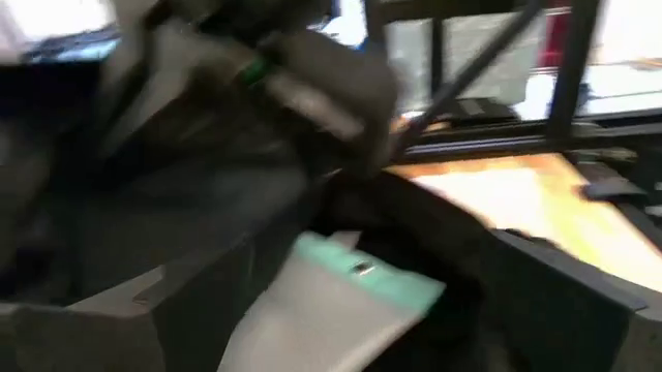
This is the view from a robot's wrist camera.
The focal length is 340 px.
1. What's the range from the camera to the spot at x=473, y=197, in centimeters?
The spot at x=473, y=197 sits about 42.4 centimetres away.
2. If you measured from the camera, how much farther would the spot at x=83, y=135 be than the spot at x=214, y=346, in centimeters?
6.9 centimetres more distance.
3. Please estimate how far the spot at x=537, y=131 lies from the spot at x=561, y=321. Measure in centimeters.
Estimated: 49.8 centimetres.
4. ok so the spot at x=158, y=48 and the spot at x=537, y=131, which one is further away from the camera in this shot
The more distant is the spot at x=537, y=131.
